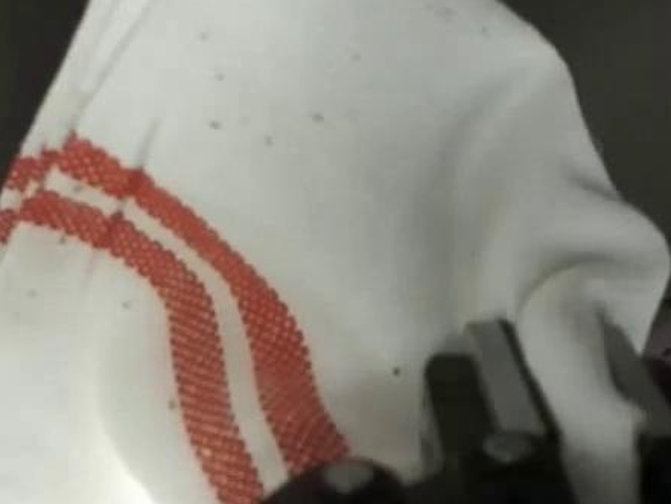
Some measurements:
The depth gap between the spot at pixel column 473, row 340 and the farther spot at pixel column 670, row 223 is 15.3 cm.
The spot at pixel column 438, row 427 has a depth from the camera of 14.1 cm.
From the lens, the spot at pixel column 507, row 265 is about 16.4 cm away.
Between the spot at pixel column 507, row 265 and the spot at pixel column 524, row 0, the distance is 12.8 cm.
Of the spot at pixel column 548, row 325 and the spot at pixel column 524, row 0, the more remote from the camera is the spot at pixel column 524, row 0.
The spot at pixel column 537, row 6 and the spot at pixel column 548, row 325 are 14.0 cm apart.
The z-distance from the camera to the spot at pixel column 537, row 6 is 27.5 cm.
